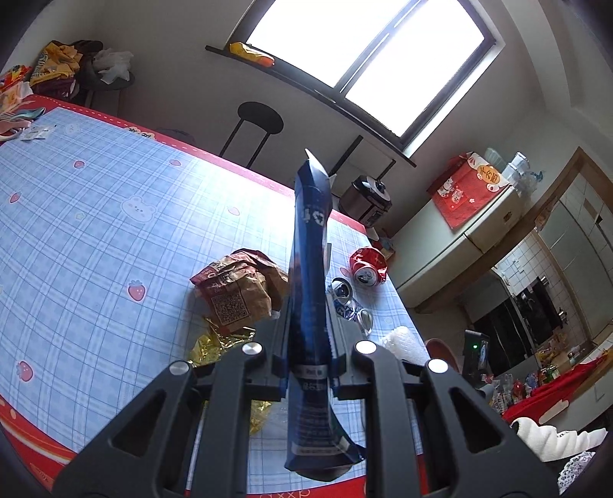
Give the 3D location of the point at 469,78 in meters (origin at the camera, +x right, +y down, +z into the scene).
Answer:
(1.214, -1.253, 1.102)

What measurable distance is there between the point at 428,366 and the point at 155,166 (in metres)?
0.528

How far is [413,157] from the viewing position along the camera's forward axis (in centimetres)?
153.9

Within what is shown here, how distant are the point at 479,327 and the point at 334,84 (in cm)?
335.8

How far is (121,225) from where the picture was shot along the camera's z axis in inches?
11.01

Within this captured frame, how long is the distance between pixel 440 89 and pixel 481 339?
1815 mm

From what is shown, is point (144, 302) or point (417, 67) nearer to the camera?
point (144, 302)

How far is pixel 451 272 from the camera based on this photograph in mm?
1663

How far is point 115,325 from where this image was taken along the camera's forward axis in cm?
19.8

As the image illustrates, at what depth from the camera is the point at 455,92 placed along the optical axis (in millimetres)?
1217

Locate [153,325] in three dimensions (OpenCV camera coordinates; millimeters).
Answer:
(-187, 96, 230)

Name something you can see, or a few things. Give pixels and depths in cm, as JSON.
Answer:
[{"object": "stiff flattened blue carton", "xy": [310, 291], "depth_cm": 9.3}]

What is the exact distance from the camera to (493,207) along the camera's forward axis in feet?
3.908

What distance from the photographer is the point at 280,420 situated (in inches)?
9.35

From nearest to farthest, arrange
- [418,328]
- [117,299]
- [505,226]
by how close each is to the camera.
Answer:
[117,299] < [505,226] < [418,328]

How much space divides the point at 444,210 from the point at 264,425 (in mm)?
1753

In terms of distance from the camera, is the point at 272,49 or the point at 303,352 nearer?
the point at 303,352

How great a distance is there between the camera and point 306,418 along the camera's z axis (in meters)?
0.077
